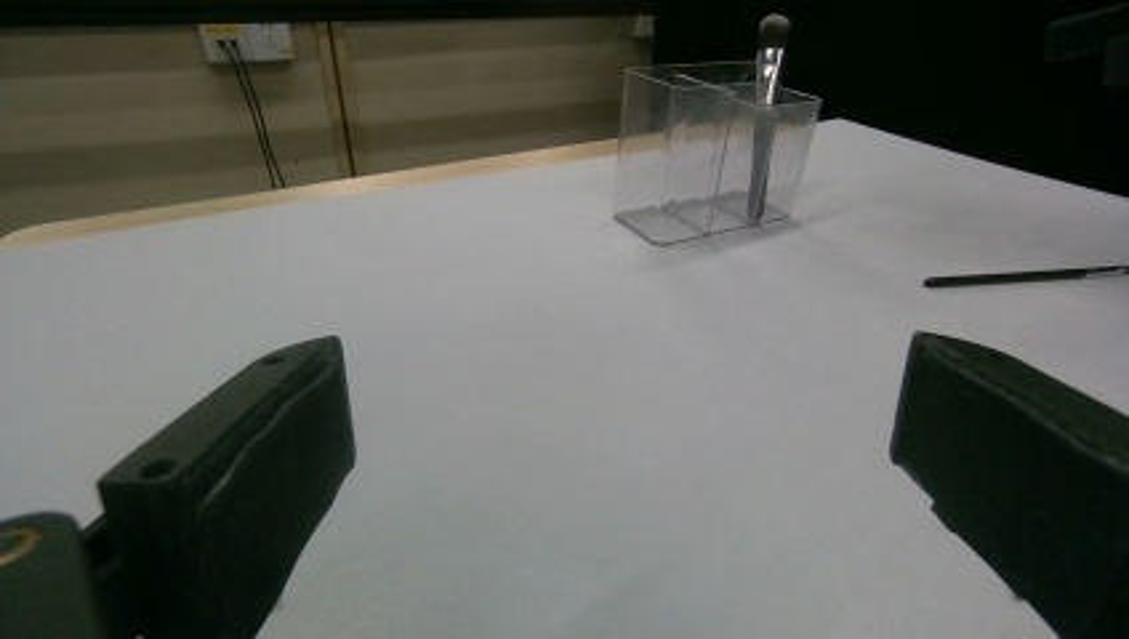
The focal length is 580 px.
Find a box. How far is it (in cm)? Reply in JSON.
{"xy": [690, 174], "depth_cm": 35.8}
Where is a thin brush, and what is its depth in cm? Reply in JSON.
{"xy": [1026, 278], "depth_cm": 36.0}
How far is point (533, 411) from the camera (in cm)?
24.4
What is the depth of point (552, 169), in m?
0.495
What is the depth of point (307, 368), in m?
0.079
